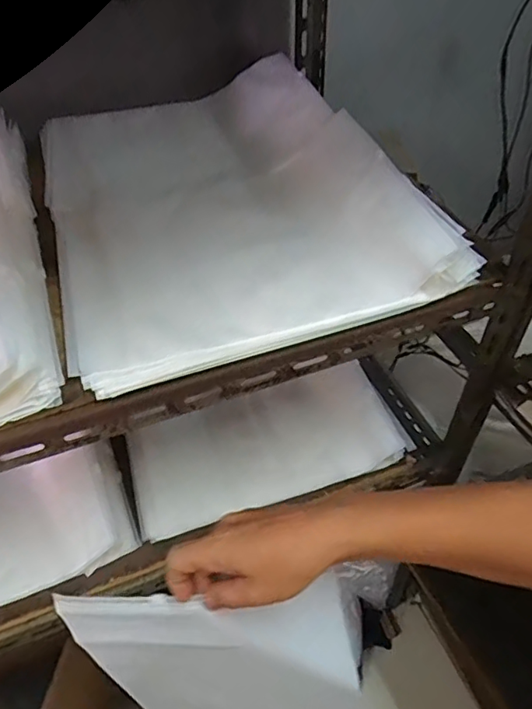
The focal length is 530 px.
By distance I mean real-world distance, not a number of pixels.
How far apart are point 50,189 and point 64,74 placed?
0.473 m

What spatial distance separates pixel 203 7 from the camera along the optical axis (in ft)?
2.875

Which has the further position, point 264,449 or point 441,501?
point 264,449

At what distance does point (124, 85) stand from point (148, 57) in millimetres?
70

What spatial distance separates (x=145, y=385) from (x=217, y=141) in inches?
15.91

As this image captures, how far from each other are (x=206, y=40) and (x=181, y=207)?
0.474m

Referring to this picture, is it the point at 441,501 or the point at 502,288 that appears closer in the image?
the point at 441,501

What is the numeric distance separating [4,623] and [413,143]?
116.8 cm

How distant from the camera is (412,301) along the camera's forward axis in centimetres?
47.6

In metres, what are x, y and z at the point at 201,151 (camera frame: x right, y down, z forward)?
(-0.083, -0.263, 0.689)

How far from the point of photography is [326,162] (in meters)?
0.577

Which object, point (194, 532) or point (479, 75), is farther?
point (479, 75)

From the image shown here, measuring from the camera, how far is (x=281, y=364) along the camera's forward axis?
18.32 inches

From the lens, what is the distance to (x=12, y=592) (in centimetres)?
62.7

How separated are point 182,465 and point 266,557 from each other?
14.94 inches

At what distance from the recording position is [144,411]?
442mm

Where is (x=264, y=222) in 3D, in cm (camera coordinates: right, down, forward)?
(-0.1, -13.9, 56.0)

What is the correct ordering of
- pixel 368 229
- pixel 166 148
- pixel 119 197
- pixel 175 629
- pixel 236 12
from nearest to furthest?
1. pixel 175 629
2. pixel 368 229
3. pixel 119 197
4. pixel 166 148
5. pixel 236 12

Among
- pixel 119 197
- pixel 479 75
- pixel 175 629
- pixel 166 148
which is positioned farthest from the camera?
pixel 479 75

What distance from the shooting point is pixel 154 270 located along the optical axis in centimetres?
53.9

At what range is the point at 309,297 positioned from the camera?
47.6cm

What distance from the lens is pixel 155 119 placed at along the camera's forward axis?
79.0 cm

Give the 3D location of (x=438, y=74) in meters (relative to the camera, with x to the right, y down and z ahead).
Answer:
(0.340, -0.554, 1.051)
